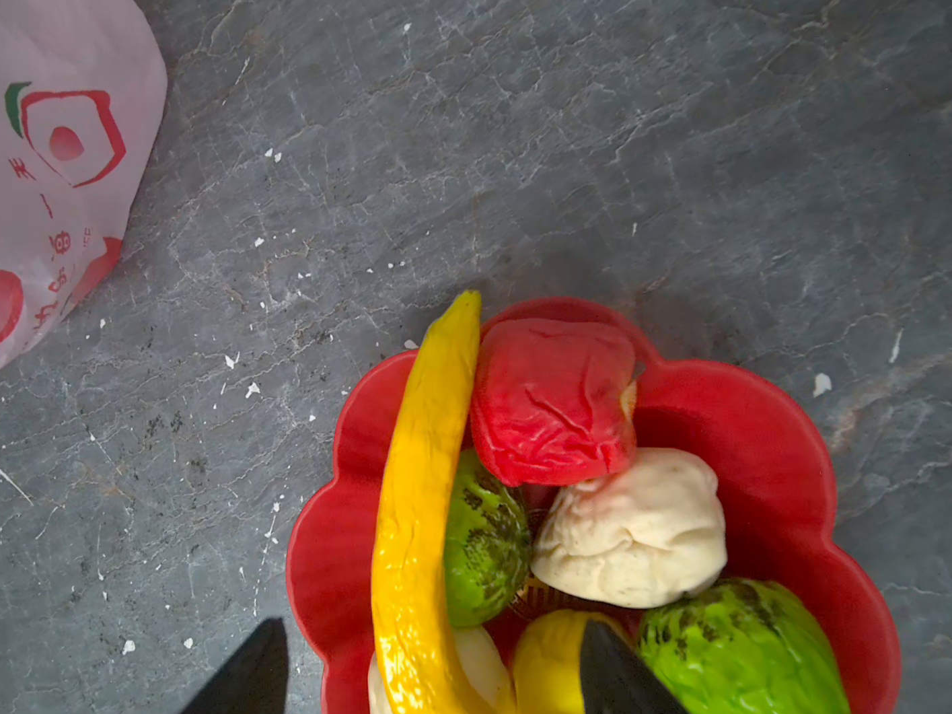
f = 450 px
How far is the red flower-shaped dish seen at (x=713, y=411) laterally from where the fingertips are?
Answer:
right: 0.121 meters
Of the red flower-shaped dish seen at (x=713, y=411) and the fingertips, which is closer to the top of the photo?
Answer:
the red flower-shaped dish seen at (x=713, y=411)
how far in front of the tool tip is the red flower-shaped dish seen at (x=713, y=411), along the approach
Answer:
0.105 meters
